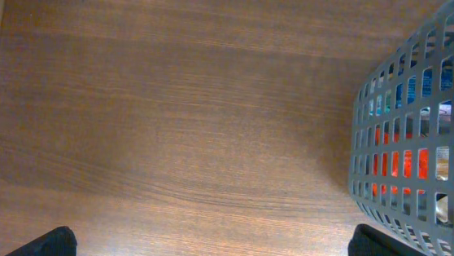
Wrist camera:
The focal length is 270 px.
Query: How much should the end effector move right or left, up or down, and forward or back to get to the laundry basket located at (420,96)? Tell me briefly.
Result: Approximately 16.8 cm right, 1.3 cm up and 14.7 cm forward.
